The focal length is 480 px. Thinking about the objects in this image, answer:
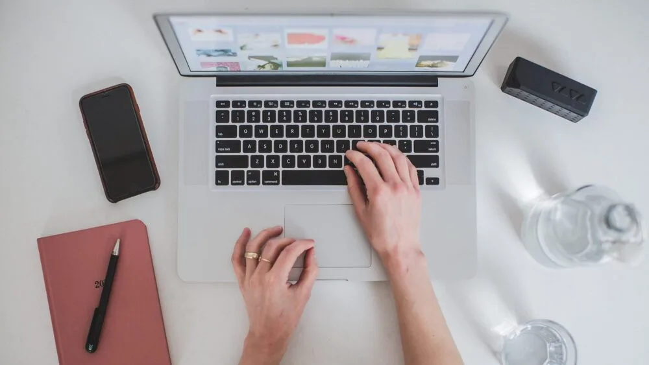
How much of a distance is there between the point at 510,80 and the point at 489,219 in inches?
8.9

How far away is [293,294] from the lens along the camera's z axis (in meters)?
0.72

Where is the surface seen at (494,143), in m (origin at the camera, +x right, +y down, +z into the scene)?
(0.28, -0.06, 0.79)

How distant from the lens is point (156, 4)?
792 mm

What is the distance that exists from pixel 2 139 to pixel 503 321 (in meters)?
0.86

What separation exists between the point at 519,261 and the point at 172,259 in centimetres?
55

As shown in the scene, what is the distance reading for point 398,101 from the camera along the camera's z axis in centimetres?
76

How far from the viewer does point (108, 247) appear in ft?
2.48

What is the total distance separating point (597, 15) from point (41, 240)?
967 mm

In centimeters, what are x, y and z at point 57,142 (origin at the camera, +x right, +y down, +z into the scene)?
(-43, -7, 78)

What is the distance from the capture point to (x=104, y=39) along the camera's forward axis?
31.1 inches

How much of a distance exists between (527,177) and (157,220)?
60 centimetres

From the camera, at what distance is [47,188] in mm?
774

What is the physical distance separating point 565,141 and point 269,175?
487mm

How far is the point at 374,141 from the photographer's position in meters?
0.75

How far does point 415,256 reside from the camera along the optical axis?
730 mm

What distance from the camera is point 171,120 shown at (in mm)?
785

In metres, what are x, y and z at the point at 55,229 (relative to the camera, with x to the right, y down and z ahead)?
(-0.43, 0.08, 0.77)
